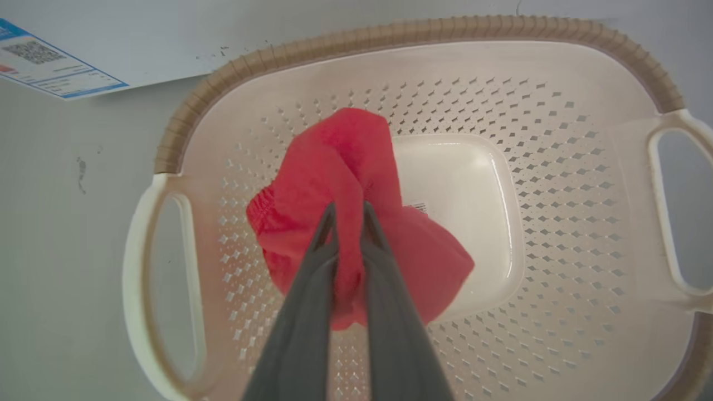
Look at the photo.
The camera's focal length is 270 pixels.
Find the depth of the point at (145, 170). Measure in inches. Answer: 11.8 inches
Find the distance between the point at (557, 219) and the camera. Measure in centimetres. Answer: 25.9 centimetres
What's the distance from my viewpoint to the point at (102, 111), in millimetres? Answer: 302 millimetres
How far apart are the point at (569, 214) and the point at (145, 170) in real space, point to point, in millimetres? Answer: 433 millimetres
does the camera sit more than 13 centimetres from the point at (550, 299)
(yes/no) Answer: yes
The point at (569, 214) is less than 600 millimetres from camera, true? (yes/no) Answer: yes
